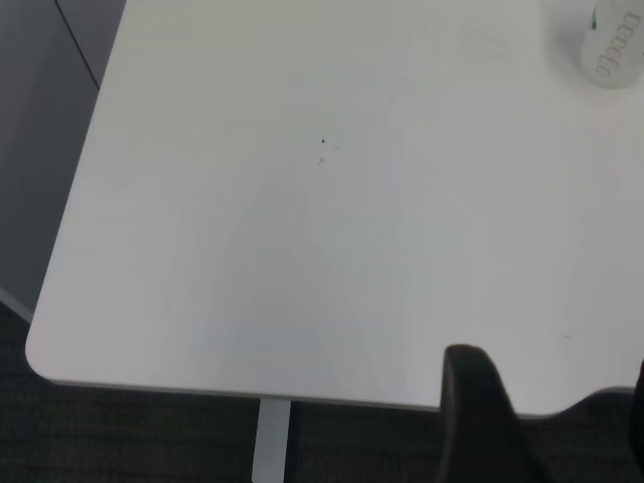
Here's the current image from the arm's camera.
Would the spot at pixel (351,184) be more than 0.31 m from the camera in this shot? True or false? true
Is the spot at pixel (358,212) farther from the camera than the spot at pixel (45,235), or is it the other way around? the spot at pixel (45,235)
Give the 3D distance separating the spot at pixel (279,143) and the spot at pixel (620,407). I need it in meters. approx. 0.960 m
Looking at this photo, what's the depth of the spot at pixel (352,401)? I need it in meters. approx. 0.476 m
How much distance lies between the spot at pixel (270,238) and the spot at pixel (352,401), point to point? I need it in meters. approx. 0.155 m
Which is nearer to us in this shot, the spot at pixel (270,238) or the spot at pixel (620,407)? the spot at pixel (270,238)
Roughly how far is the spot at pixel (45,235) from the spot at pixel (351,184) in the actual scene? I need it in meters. approx. 0.670 m
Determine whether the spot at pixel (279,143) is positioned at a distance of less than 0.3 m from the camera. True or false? false
